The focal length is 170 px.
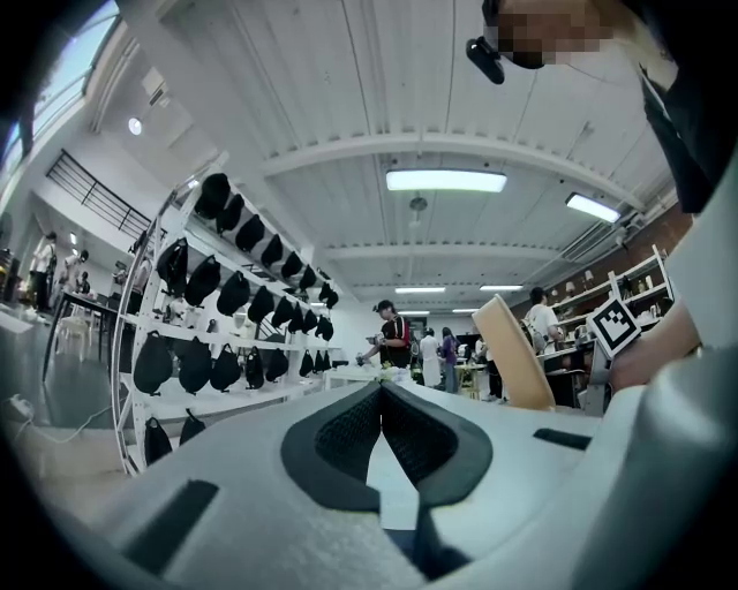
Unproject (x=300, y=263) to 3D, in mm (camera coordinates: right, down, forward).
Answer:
(-620, -276, 1420)

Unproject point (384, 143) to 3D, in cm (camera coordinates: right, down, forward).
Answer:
(10.1, -131.7, 122.6)

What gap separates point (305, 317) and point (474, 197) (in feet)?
8.216

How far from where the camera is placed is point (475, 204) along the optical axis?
2017 millimetres

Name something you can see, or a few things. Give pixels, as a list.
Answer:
- container (514, 354)

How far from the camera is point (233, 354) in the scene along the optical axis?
2.468 ft

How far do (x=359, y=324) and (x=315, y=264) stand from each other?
283.6 centimetres

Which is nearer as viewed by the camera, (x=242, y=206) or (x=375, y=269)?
(x=242, y=206)

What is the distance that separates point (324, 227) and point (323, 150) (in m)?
1.389

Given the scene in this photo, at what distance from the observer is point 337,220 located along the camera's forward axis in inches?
98.89

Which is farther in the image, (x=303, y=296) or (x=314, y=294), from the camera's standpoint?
(x=314, y=294)

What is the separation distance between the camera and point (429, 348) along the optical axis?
3.447 metres

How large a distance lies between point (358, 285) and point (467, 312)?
3.509 metres

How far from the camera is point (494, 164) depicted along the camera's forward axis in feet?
4.587

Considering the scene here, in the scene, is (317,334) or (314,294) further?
(314,294)

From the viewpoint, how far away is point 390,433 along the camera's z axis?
94 millimetres

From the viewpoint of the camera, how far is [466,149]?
1.159 m

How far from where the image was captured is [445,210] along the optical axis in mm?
2195
